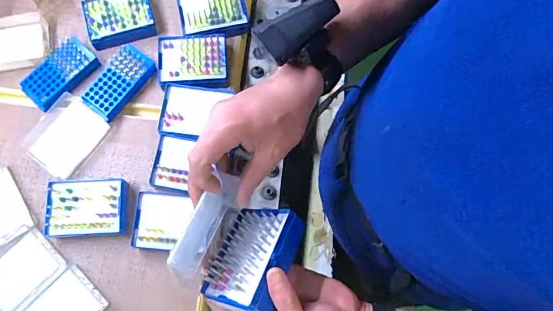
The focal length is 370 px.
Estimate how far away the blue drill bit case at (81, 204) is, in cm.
52.4
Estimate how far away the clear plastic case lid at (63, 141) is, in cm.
55.9
